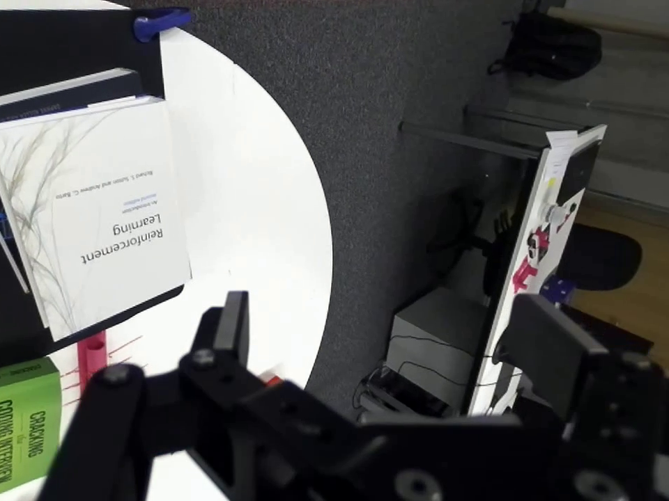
[request] I'm curious how wide the white top book located at (82, 161) is. (in cm) Number only.
[reply] 17.8
[request] Between the dark blue book located at (113, 84) and the white top book located at (82, 161), which is at greater depth?
[reply] dark blue book
[request] Estimate how far the white top book located at (82, 161) lies from the dark blue book located at (113, 84) in the physical scene. (in cm) Number only.
[reply] 12.6
